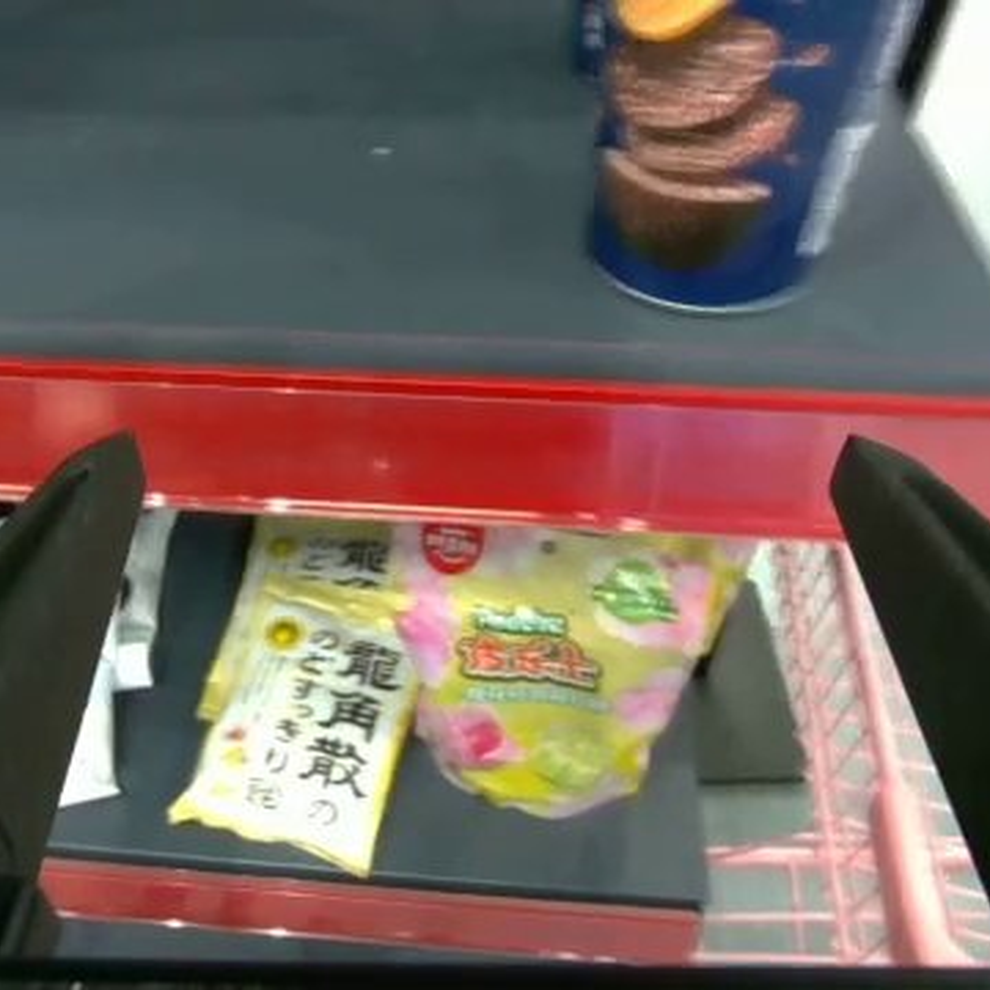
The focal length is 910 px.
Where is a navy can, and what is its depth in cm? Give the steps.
Location: (743, 81)
Opposite edges: (600, 139), (857, 160)
Size in pixels = sqrt((857 - 600)**2 + (160 - 139)**2) = 258 px
True size ~ 6.0 cm
Depth = focal length * true size / size in pixels = 910 * 6.0 / 258 = 21.2 cm
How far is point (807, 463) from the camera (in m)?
0.23
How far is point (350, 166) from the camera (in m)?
0.30
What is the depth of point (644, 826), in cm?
57.8
